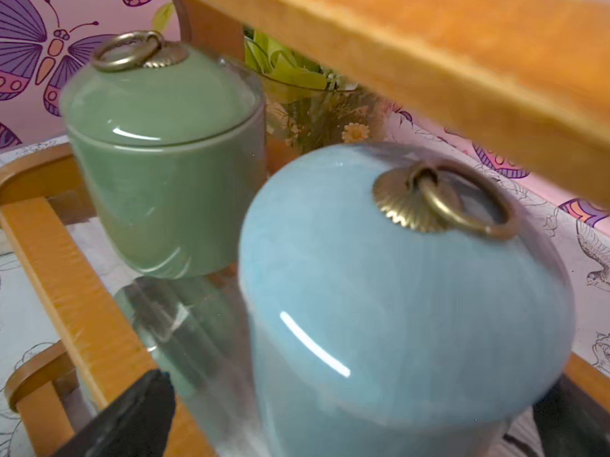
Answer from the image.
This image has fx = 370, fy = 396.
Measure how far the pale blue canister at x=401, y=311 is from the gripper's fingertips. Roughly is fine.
4 centimeters
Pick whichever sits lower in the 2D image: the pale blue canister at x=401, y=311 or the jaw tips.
the jaw tips
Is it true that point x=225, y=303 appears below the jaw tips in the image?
no
